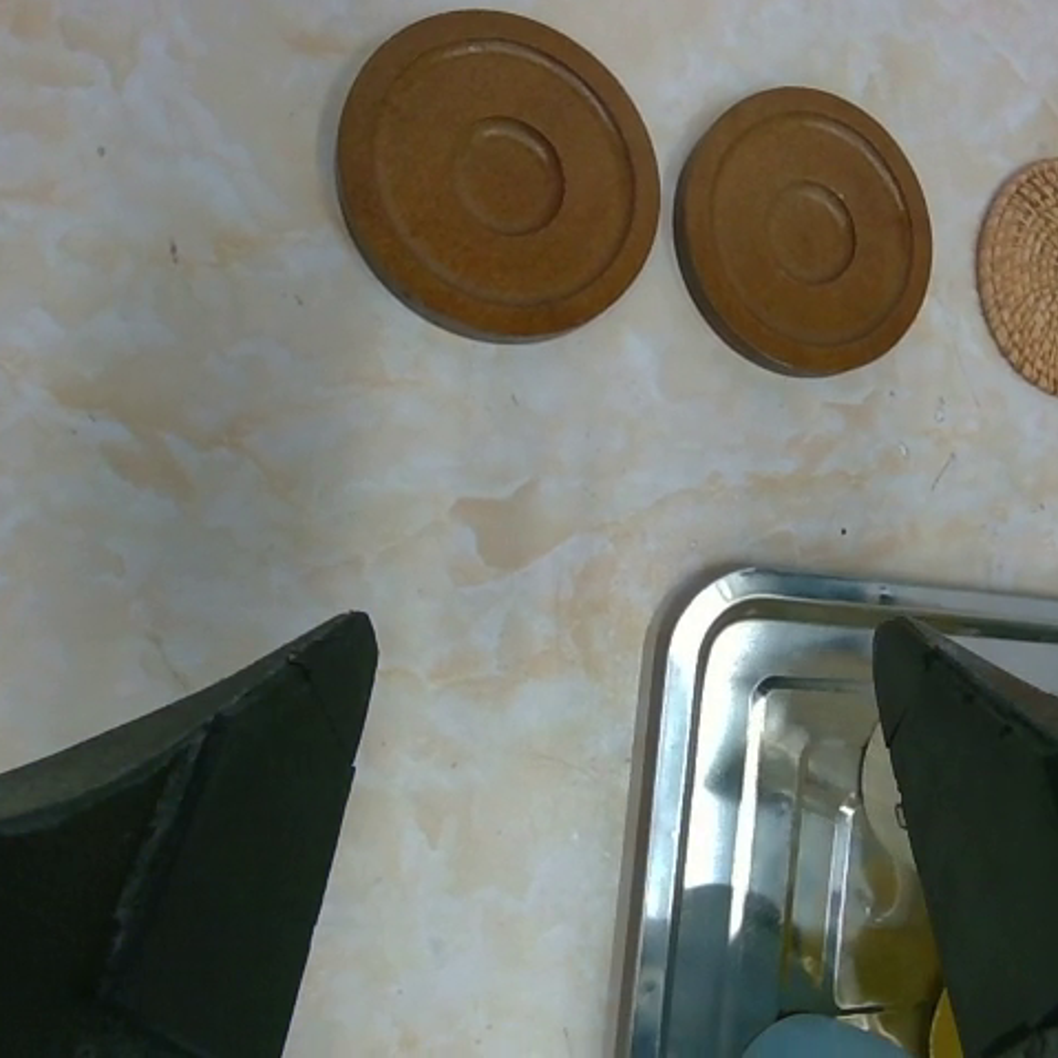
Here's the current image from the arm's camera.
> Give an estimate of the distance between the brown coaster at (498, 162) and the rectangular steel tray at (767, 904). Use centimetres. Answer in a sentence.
It's about 28.7 cm.
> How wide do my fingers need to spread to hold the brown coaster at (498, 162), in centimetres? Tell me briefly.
Something like 10.8 cm.
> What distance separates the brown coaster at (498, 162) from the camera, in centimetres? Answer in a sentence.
It's roughly 29.0 cm from the lens.
